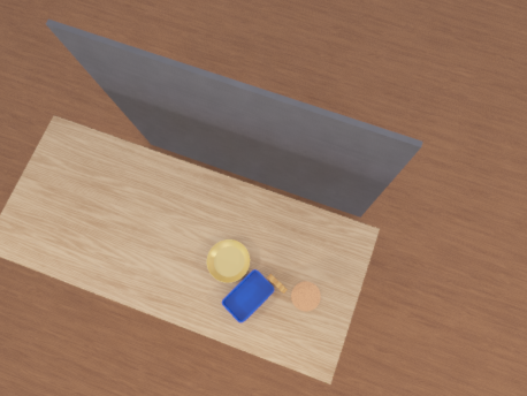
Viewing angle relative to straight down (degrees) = 16
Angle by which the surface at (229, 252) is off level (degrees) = 2
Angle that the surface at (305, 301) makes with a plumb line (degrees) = 90
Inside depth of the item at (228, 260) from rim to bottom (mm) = 19
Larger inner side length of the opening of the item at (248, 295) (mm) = 142
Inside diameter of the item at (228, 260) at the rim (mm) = 137
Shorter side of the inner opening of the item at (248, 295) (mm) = 85
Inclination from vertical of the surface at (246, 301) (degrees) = 90
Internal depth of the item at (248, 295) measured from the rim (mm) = 23
